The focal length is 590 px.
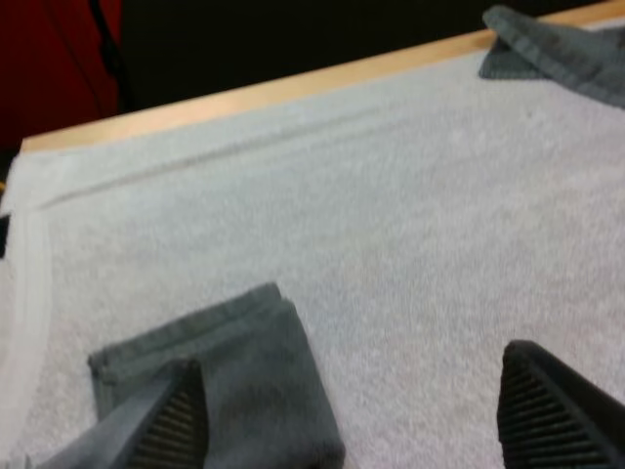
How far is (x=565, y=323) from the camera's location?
0.412m

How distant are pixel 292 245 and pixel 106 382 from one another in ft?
0.604

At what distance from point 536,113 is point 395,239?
224 mm

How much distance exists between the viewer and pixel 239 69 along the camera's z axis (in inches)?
40.16

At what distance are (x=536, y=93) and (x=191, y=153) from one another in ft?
1.204

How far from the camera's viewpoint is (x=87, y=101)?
1.171 m

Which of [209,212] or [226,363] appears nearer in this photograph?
[226,363]

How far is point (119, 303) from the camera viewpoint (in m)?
0.484

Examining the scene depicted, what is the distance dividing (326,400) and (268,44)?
2.603ft

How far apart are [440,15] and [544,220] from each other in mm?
537

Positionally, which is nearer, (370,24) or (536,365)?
(536,365)

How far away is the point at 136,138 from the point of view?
2.186 ft

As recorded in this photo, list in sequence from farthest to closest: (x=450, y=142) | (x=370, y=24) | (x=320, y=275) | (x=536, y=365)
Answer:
(x=370, y=24) → (x=450, y=142) → (x=320, y=275) → (x=536, y=365)

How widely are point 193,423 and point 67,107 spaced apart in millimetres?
1184

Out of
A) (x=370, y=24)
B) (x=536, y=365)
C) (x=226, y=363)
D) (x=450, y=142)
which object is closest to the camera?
(x=536, y=365)

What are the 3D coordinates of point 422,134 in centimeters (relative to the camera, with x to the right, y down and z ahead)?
(9.8, -11.2, 60.2)

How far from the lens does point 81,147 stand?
2.185ft

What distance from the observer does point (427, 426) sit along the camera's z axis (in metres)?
0.370

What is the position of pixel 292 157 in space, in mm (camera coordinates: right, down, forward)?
(-33, -89, 603)

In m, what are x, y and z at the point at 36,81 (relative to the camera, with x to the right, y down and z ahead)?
(-0.519, -0.295, 1.079)

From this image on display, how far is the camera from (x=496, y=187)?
0.527 metres

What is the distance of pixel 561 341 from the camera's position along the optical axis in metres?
0.402
